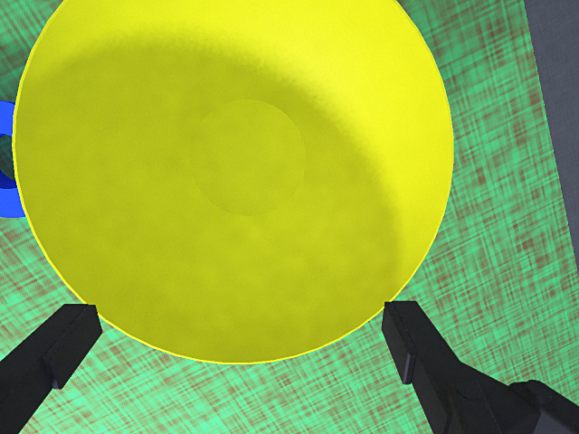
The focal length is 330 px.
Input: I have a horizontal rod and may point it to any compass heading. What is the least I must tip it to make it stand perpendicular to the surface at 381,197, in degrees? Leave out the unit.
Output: 27
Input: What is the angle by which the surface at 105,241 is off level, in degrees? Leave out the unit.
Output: 72
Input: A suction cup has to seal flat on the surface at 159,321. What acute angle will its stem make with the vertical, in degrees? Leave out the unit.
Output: 81
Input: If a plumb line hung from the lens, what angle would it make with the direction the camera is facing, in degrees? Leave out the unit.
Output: 18
